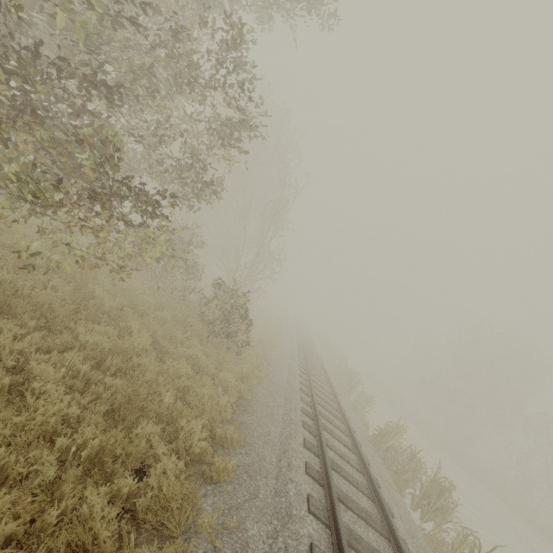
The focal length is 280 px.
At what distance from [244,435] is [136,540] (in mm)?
2759

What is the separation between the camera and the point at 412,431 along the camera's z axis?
26.7m

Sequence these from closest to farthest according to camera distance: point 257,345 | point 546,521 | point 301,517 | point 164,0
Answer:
point 301,517 < point 164,0 < point 257,345 < point 546,521

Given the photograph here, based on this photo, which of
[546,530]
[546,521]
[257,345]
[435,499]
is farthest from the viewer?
[546,521]

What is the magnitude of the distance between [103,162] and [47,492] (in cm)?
463

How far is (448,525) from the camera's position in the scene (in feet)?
36.4

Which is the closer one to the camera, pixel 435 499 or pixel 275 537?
pixel 275 537

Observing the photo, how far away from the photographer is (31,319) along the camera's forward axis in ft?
16.6

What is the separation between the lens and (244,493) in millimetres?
4188

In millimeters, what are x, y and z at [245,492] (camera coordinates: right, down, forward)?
(-468, 3299, 4215)

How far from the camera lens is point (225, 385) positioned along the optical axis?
7730mm

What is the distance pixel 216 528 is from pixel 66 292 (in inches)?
222

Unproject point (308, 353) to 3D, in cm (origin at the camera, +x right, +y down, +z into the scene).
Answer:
(230, 565, 2020)

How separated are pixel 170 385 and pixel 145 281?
6.54 meters

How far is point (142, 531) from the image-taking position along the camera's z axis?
3240 millimetres

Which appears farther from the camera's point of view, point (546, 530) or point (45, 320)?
point (546, 530)

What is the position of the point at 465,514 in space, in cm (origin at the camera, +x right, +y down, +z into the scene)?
(963, 1215, 1411)

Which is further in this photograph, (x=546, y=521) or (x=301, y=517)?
(x=546, y=521)

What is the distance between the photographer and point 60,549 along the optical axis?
7.75ft

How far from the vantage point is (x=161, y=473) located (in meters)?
3.75

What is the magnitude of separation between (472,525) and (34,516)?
18.3m
